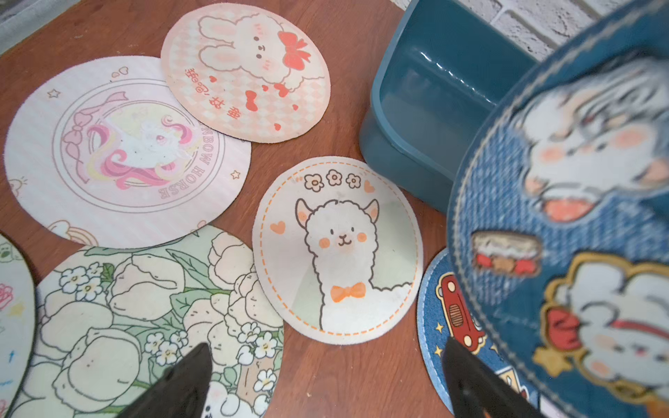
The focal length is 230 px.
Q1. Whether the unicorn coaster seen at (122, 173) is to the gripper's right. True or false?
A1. false

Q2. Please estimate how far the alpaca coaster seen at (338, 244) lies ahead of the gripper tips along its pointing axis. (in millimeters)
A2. 131 millimeters

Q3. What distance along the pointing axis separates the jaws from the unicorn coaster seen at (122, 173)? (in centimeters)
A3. 12.6 centimeters

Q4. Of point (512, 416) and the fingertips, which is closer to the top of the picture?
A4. the fingertips

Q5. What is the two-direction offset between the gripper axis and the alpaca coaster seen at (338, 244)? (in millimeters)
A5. right: 8 millimeters and down: 41 millimeters

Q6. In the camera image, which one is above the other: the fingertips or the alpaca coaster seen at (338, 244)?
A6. the alpaca coaster seen at (338, 244)

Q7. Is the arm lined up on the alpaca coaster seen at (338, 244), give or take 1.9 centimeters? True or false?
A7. false

